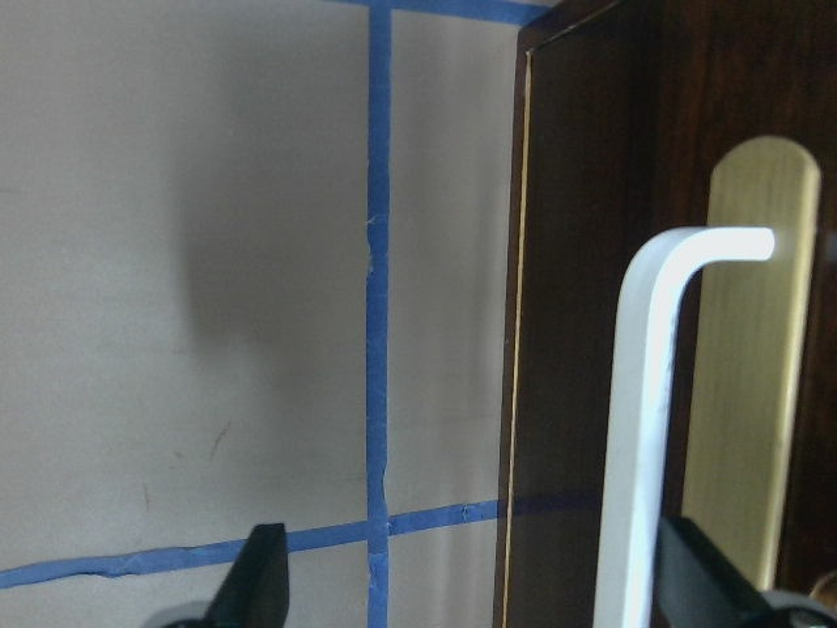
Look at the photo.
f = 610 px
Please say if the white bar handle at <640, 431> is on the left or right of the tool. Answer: right
